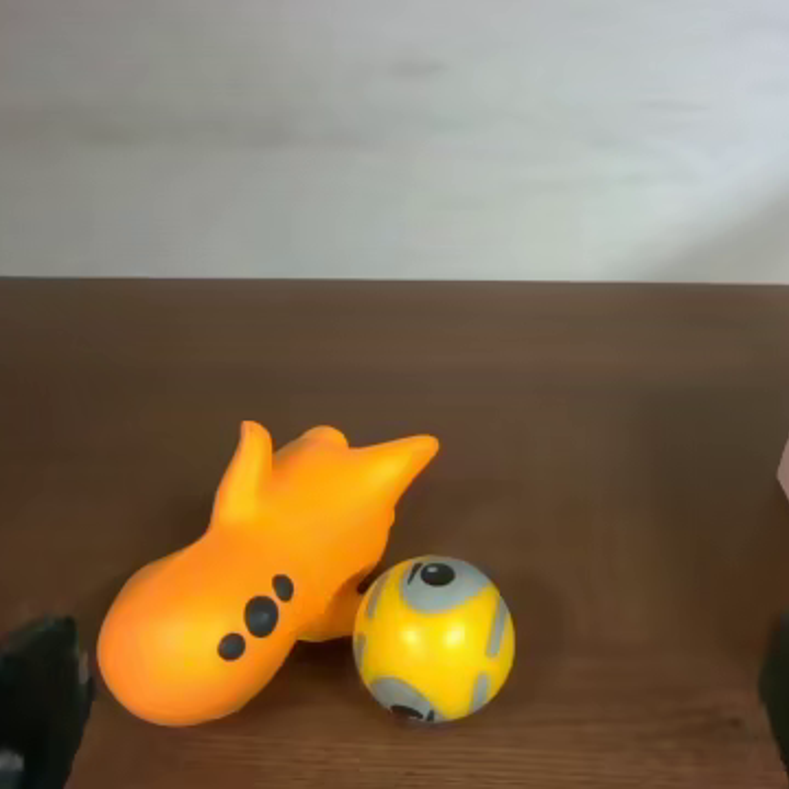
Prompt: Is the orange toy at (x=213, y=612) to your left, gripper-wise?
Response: yes

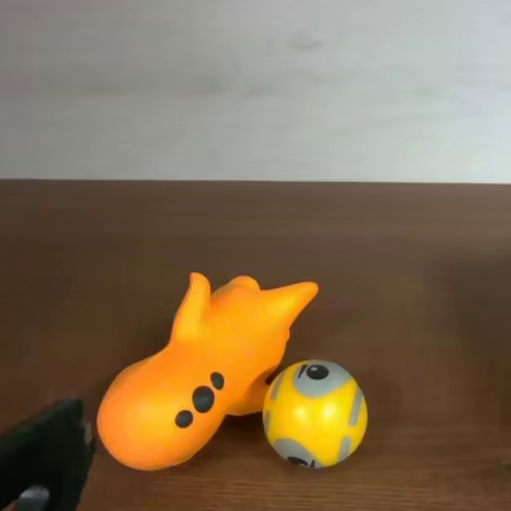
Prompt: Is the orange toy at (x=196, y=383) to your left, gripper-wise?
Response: yes

